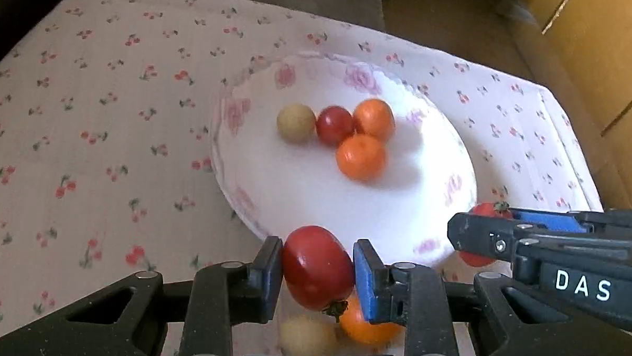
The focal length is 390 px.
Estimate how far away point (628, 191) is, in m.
0.64
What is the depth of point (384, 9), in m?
1.01
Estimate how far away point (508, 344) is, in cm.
6.2
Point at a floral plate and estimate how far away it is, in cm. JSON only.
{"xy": [238, 123], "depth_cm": 25.5}
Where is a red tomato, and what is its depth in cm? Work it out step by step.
Pixel: (317, 265)
Endpoints: (298, 228), (333, 303)
Apparent size = sqrt((333 - 298)**2 + (303 - 228)**2) = 83 px
True size ~ 3.2 cm
Distance = focal length * true size / apparent size = 390 * 3.2 / 83 = 15.0 cm
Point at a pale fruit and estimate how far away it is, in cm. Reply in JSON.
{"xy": [306, 333], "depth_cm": 18.4}
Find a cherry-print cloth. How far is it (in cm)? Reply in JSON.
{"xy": [59, 128], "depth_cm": 22.7}
